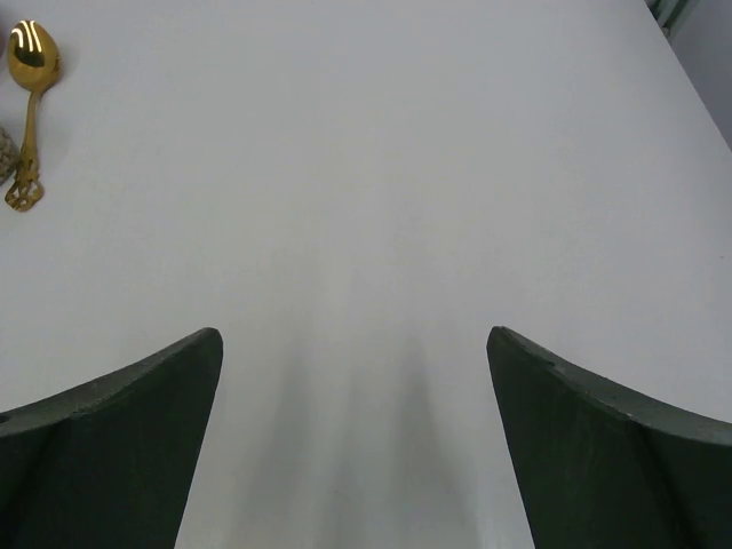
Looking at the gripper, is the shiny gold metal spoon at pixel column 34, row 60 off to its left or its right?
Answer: Left, I think.
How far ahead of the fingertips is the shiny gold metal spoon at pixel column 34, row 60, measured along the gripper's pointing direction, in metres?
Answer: Looks like 0.234 metres.
